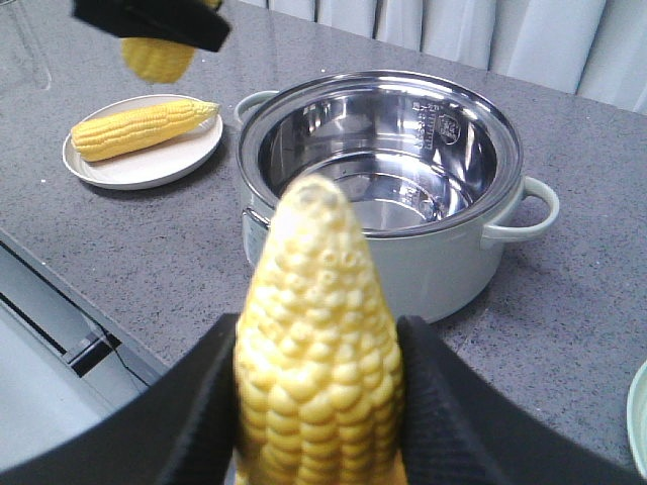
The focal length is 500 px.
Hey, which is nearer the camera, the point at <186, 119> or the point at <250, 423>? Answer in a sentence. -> When the point at <186, 119> and the point at <250, 423> are compared by distance to the camera, the closer is the point at <250, 423>.
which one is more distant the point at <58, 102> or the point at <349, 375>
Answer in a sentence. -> Between the point at <58, 102> and the point at <349, 375>, the greater distance from the camera belongs to the point at <58, 102>.
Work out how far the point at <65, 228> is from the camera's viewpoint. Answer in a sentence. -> The camera is separated from the point at <65, 228> by 54.9 centimetres.
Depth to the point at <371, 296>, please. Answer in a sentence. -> From the viewpoint of this photo, the point at <371, 296> is 9.6 centimetres away.
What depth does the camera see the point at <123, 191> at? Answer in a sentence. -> From where the picture was taken, the point at <123, 191> is about 59.1 centimetres away.
